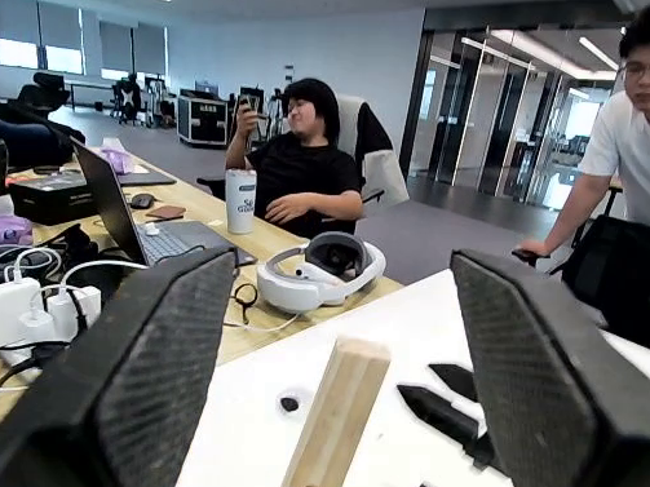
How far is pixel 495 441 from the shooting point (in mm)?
77

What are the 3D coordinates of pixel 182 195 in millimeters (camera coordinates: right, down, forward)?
(-496, -167, 1405)

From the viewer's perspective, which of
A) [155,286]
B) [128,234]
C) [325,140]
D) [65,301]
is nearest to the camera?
[155,286]

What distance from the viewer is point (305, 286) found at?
2.279 ft

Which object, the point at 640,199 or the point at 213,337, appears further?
the point at 640,199

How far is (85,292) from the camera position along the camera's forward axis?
21.68 inches

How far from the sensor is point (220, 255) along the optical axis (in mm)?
92

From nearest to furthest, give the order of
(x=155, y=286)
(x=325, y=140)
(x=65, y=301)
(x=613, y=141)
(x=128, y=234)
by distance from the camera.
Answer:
(x=155, y=286)
(x=65, y=301)
(x=128, y=234)
(x=613, y=141)
(x=325, y=140)

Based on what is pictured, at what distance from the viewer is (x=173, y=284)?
0.237ft

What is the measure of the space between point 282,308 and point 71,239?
46.9 centimetres

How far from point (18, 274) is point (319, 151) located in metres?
0.951

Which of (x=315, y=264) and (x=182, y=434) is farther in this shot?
(x=315, y=264)

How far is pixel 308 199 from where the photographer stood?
1.214 m

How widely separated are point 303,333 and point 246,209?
1.761 feet

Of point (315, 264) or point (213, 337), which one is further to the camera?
point (315, 264)

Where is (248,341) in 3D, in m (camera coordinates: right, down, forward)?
(-0.123, 0.159, 0.639)

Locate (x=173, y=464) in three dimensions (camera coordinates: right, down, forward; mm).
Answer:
(-27, 39, 71)

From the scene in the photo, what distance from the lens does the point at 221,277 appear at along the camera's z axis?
0.092 metres

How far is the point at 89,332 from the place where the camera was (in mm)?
62

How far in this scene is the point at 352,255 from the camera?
880 millimetres

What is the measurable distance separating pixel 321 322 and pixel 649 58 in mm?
967

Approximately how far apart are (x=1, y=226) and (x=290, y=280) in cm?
60.4

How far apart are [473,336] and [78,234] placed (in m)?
0.941
